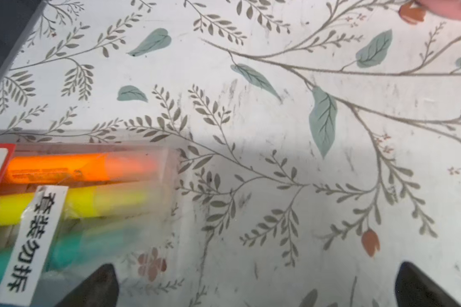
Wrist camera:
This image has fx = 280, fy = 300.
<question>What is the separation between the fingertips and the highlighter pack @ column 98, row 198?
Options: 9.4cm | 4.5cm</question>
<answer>9.4cm</answer>
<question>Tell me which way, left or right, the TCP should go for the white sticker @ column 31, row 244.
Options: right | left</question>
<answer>left</answer>
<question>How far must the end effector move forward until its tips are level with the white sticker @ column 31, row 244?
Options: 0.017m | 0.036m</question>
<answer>0.036m</answer>
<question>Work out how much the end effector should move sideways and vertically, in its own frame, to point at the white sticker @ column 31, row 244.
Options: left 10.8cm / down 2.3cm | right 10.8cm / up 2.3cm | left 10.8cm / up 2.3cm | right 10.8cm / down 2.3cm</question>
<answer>left 10.8cm / down 2.3cm</answer>
